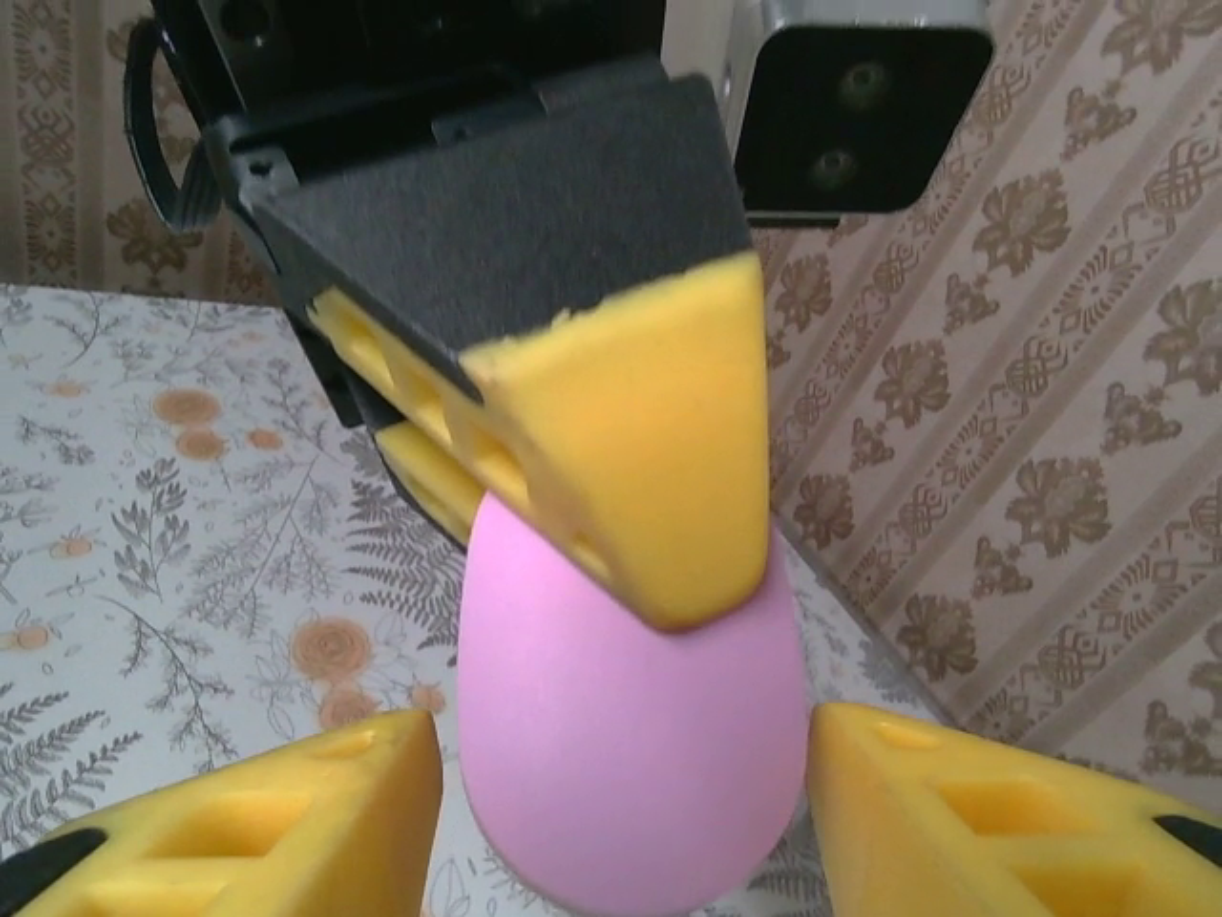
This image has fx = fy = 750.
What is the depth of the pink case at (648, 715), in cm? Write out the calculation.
Physical size: about 4.2 cm
Endpoints: (457, 698), (807, 730)
Size in the image = sqrt((807 - 457)^2 + (730 - 698)^2) = 351 px
Depth = focal length * physical size / size in the image = 750 * 4.2 / 351 = 9.0 cm
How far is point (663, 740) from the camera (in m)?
0.087
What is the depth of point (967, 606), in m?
0.547
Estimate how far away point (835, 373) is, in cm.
64.6
